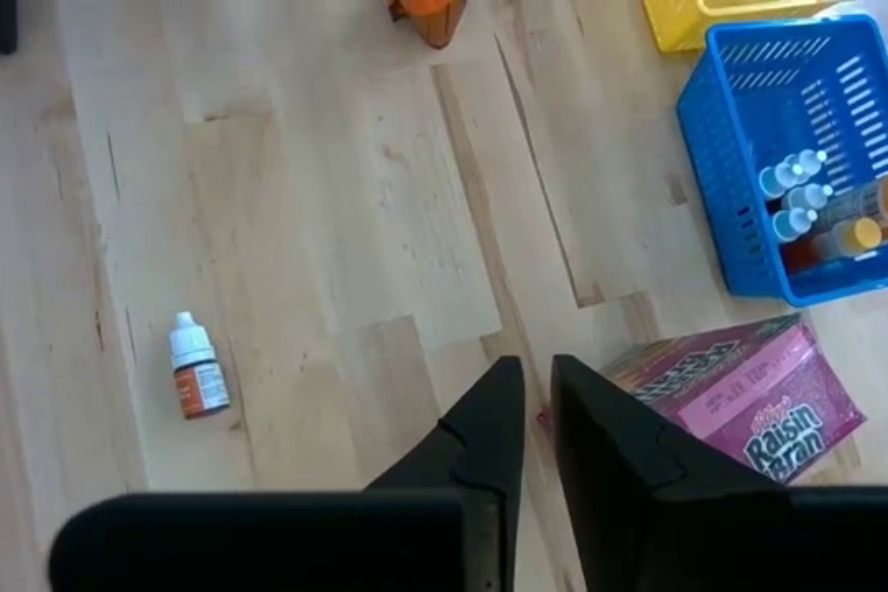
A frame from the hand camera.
Q: Sorting detections by x descending, would the blue basket seen at (790, 91) come before or after an object sitting exactly at the image centre?
A: Before
Q: To get the small brown white-capped dropper bottle seen at (198, 370) more centred, should the arm rotate the camera a bit left?
A: Yes
